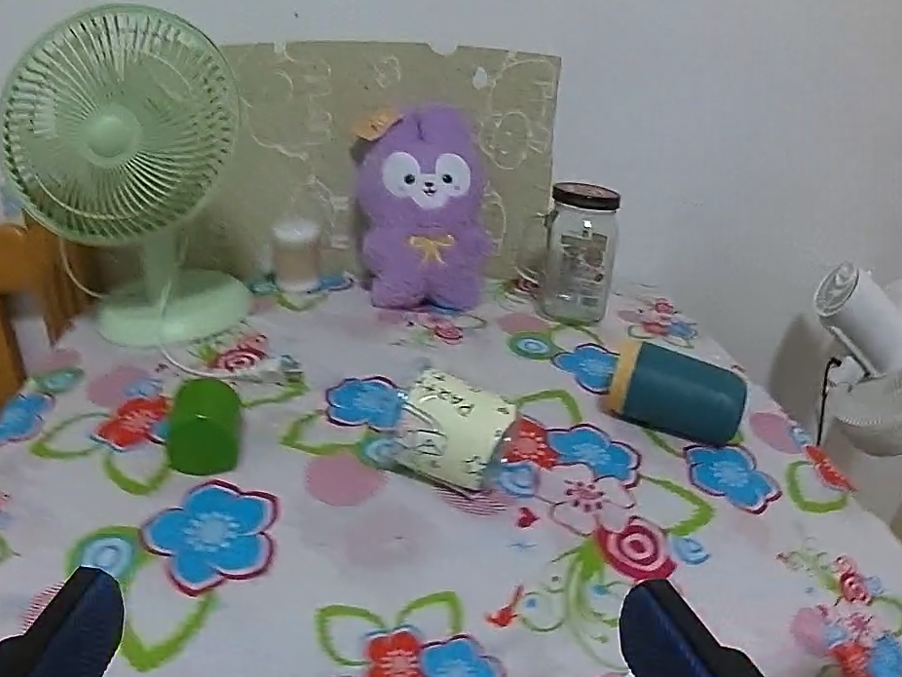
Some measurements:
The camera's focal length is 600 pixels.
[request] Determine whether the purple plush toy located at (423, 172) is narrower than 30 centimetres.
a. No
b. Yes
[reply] b.
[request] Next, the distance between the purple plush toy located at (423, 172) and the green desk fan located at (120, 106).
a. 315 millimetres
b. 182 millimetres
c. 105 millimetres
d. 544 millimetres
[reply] a.
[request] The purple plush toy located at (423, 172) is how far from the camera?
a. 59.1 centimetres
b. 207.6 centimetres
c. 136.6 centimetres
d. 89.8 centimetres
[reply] a.
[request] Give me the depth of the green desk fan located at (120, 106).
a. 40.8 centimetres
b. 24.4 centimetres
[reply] a.
